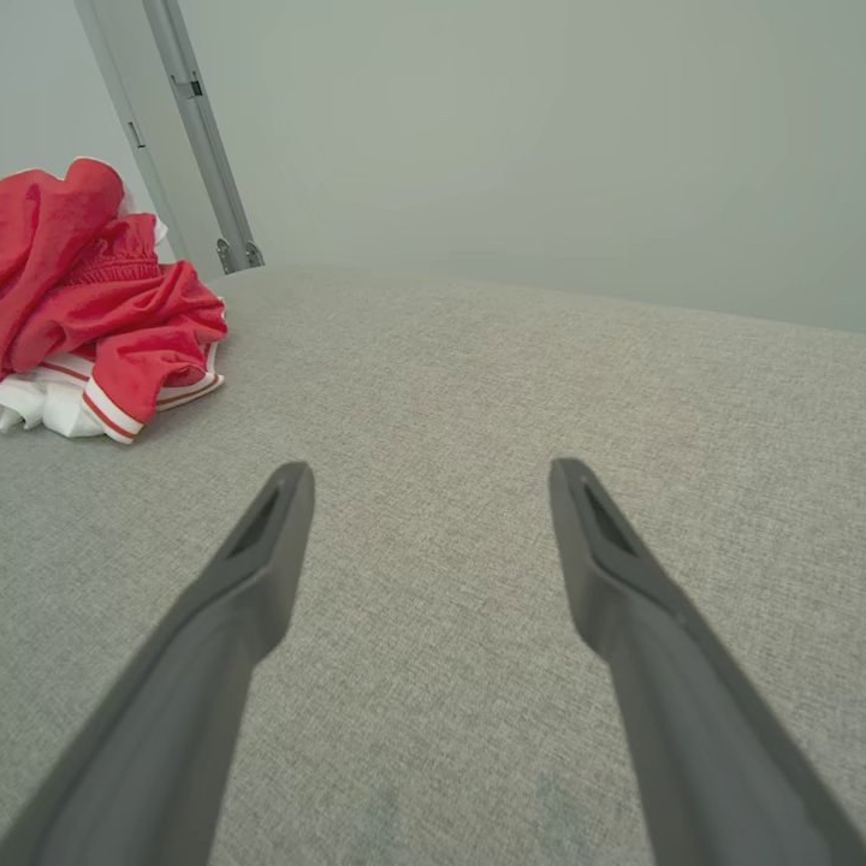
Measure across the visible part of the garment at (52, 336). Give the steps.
Actual span ≈ 16.2 cm
Opposite edges: (49, 173), (55, 431)
Apparent span = √((55 - 49)² + (431 - 173)²) = 258 px
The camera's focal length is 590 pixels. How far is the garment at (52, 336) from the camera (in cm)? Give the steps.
Distance from the camera = focal length · actual span / apparent span = 590 · 16.2 / 258 = 37.0 cm
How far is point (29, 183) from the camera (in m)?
0.371
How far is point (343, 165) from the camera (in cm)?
83.6
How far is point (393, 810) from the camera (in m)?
0.169
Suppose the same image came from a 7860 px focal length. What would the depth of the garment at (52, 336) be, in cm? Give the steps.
Distance from the camera = focal length · actual span / apparent span = 7860 · 16.2 / 258 = 493.5 cm
